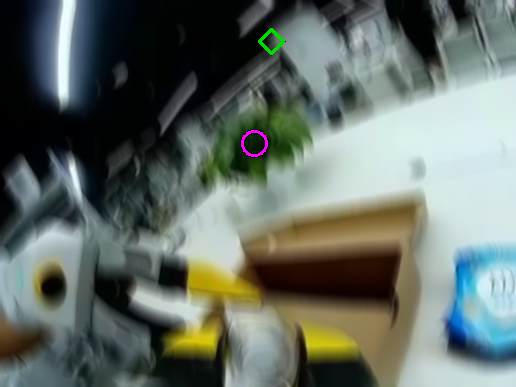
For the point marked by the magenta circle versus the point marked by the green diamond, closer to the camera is the point marked by the magenta circle.
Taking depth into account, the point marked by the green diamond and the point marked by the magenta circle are 583 cm apart.
